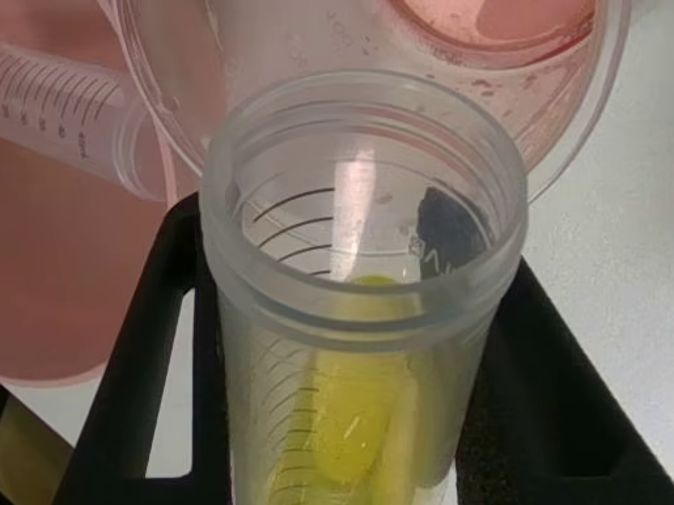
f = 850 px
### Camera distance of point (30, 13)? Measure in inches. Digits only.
10.5

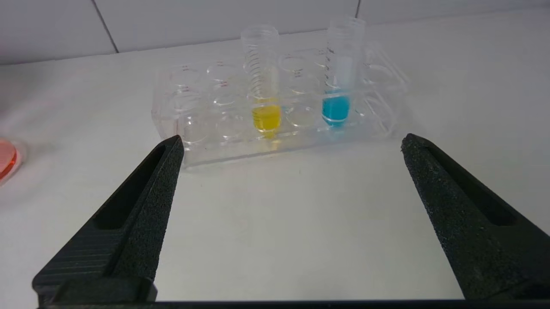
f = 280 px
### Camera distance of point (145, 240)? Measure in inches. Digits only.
3.1

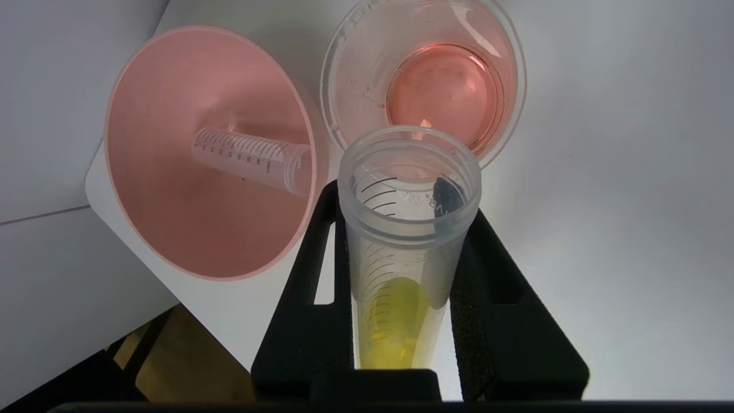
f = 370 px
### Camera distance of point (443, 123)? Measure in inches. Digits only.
9.5

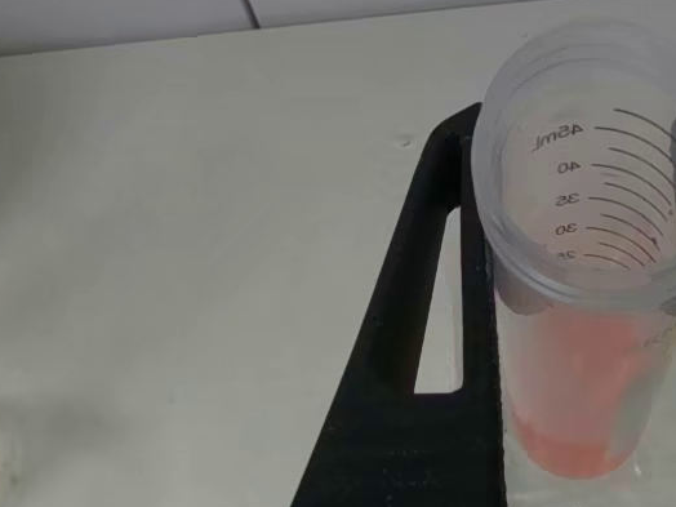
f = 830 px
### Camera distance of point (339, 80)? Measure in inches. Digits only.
15.9

